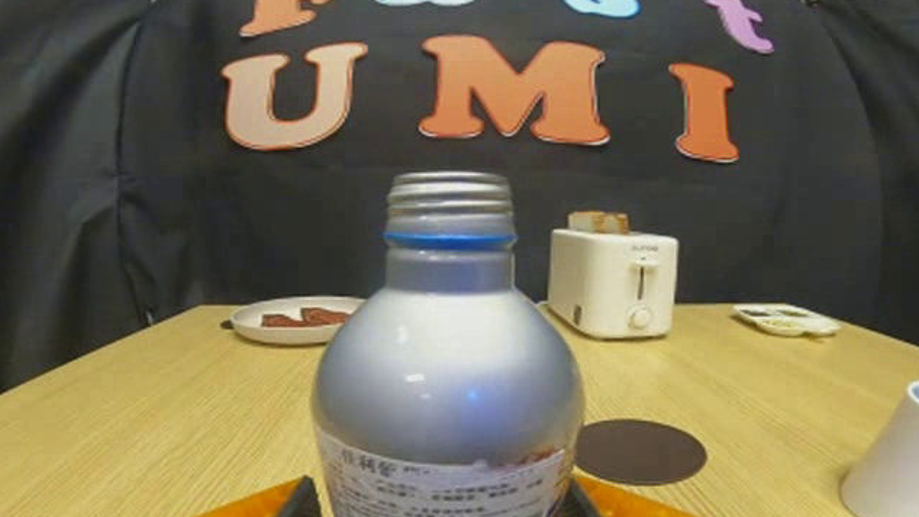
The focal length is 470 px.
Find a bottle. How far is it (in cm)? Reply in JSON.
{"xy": [450, 378], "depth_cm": 9.9}
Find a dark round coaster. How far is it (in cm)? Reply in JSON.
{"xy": [629, 451], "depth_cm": 26.6}
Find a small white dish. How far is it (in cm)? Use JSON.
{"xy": [276, 335], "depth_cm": 51.2}
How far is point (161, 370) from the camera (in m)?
0.431
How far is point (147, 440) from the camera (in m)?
0.280
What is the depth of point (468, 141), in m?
0.696
